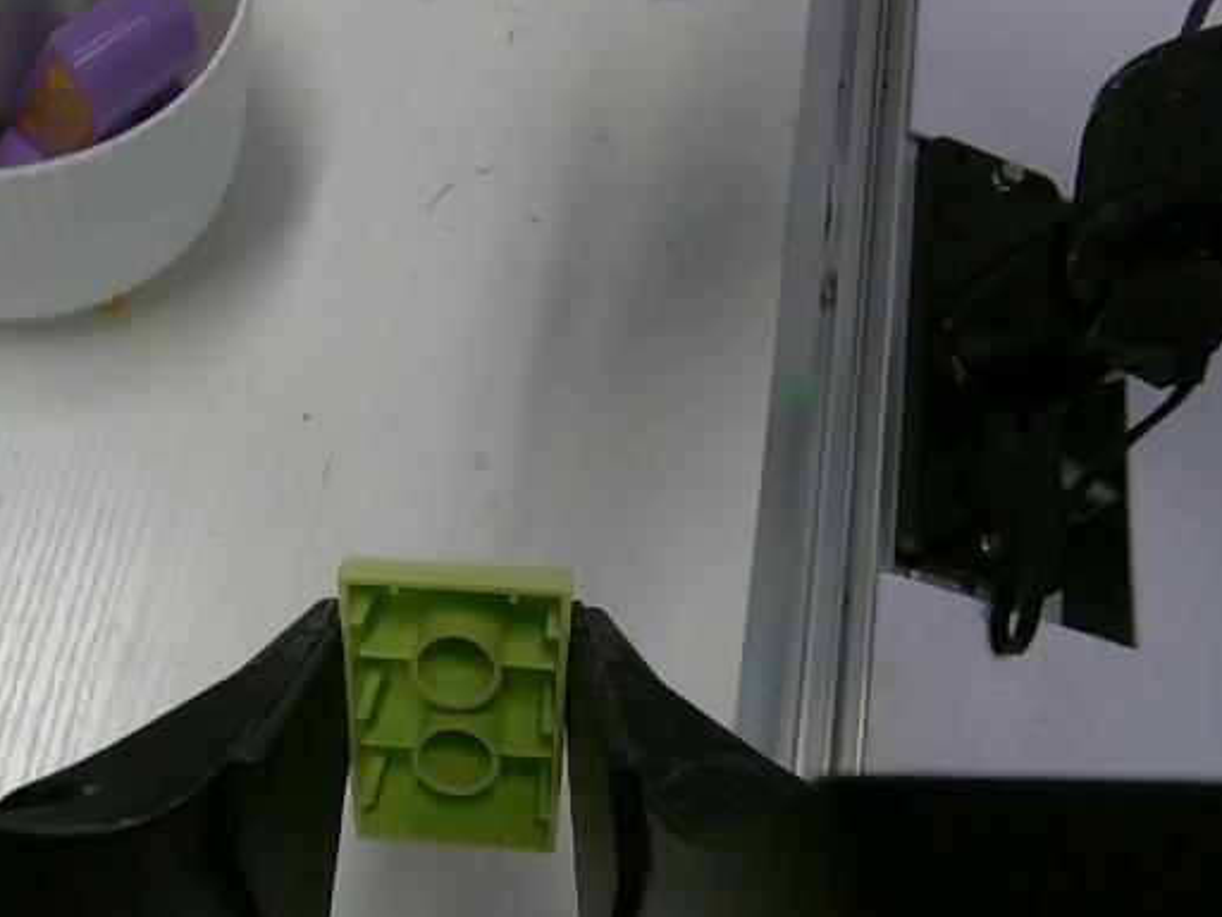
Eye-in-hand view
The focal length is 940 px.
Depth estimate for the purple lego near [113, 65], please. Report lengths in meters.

0.204m

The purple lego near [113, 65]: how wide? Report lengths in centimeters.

2.5cm

